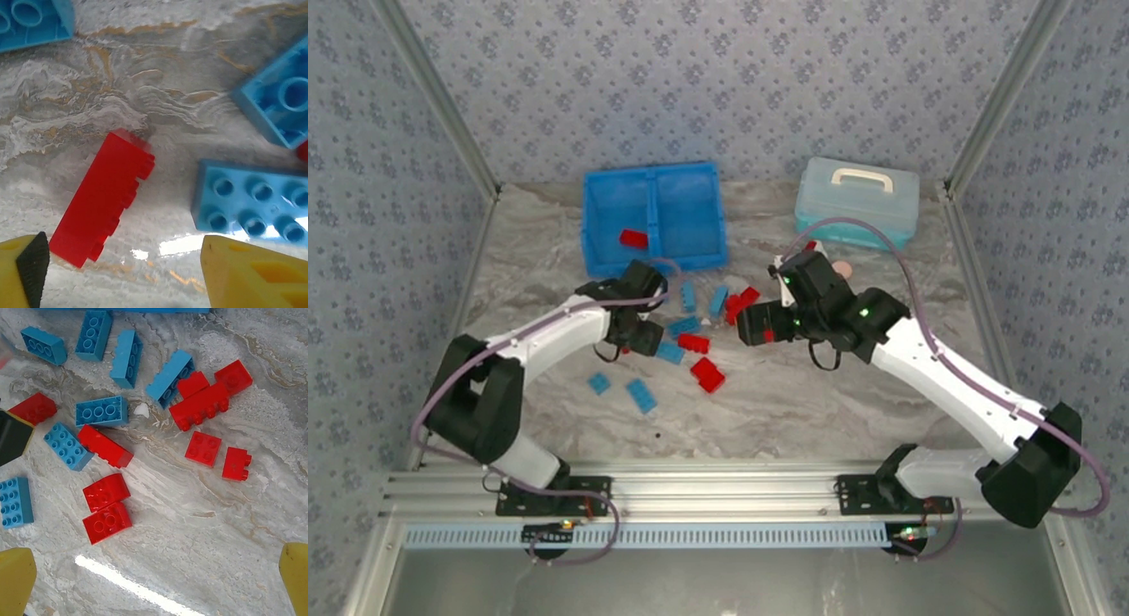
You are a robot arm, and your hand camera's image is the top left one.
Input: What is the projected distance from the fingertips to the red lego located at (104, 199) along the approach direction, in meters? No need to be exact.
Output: 0.02
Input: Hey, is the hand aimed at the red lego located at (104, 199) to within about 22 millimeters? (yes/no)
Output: yes
